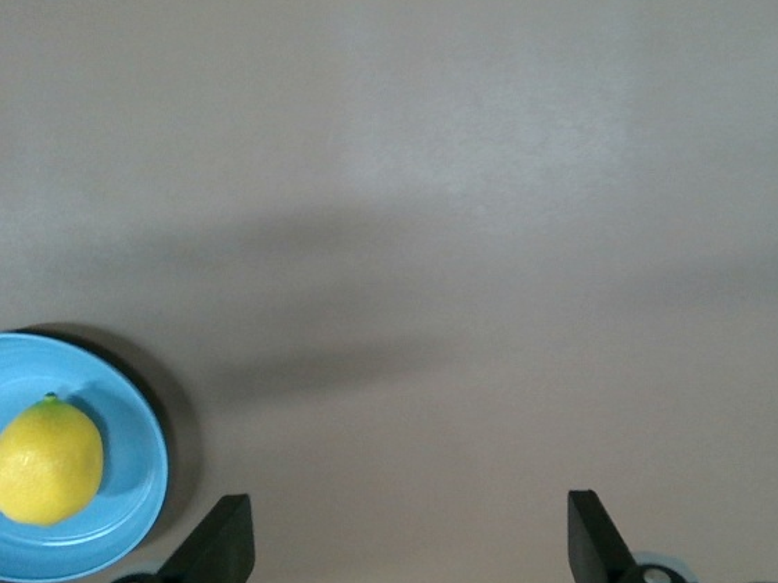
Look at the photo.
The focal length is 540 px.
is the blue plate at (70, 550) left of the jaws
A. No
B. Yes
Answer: B. Yes
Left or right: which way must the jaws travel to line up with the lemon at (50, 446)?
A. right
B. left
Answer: B. left
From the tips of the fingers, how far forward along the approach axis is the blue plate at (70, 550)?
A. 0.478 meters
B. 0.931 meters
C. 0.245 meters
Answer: C. 0.245 meters
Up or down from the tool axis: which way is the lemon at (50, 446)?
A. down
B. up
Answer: A. down
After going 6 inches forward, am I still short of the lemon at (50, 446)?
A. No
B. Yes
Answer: B. Yes
